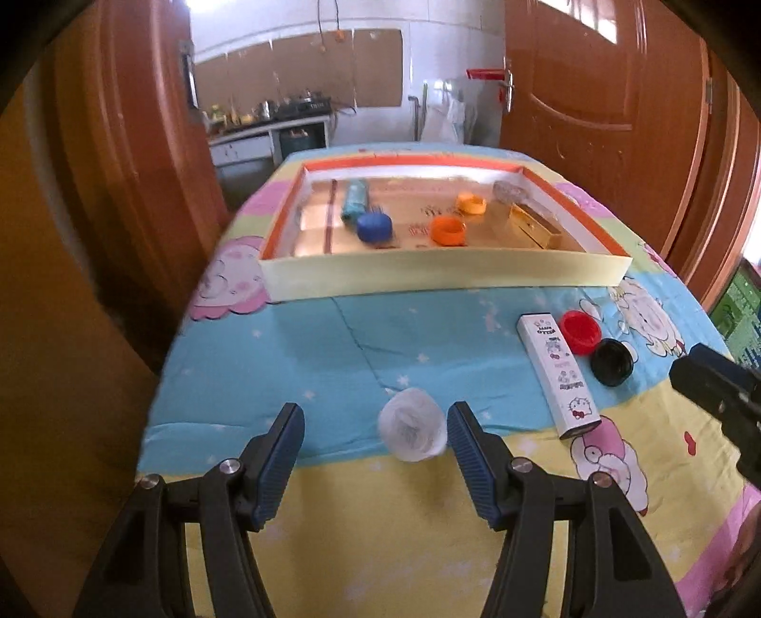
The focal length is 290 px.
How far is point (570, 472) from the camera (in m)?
0.105
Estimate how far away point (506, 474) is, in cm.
7.0
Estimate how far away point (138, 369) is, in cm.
15.0
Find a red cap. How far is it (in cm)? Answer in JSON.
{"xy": [579, 332], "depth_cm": 15.4}
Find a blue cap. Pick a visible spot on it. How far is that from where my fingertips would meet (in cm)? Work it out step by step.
Where the fingertips would meet: pixel (377, 407), depth ~ 13.1 cm
Blue cap: pixel (375, 227), depth ~ 22.2 cm
Ahead = object depth - fingertip depth = 22.2 - 13.1 = 9.1 cm
Right of the fingertips ~ -0.2 cm
Down from the fingertips ~ -11.8 cm
Distance = sqrt(ahead**2 + right**2 + down**2) = sqrt(9.1**2 + (-0.2)**2 + (-11.8)**2) = 14.9 cm
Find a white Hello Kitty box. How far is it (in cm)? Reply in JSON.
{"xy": [557, 374], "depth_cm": 13.2}
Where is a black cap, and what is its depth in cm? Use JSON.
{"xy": [612, 362], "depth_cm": 13.3}
